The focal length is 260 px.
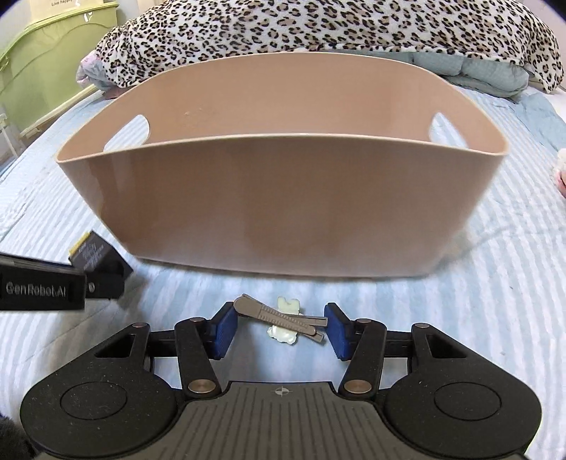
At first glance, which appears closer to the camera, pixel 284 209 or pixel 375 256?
pixel 284 209

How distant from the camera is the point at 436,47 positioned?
0.405 m

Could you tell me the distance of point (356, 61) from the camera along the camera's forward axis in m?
0.213

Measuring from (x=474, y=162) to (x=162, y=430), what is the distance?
0.463ft

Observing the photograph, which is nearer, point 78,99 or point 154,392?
point 154,392

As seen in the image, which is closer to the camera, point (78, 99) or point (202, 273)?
point (202, 273)

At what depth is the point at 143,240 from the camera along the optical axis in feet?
0.562

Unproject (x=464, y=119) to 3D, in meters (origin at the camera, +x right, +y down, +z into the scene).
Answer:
(0.135, -0.095, 0.143)

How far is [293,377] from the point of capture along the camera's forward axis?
0.142m

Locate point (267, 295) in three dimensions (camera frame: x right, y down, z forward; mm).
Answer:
(-9, 32, 180)

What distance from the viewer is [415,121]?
222 mm

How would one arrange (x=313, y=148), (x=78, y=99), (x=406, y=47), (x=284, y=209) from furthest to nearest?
(x=78, y=99), (x=406, y=47), (x=284, y=209), (x=313, y=148)

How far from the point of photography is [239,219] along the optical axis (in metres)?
0.136

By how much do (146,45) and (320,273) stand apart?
80.2cm

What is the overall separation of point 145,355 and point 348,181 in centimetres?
10.1

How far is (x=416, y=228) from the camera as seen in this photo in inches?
5.08

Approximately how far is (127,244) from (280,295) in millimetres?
125

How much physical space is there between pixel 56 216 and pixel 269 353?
346mm

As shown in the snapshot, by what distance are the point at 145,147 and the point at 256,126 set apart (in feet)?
0.699

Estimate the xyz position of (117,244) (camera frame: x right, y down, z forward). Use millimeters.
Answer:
(-160, -4, 224)

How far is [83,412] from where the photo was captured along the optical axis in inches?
1.49

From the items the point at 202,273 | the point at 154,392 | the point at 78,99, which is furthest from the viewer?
the point at 78,99

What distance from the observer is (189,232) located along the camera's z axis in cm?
15.3
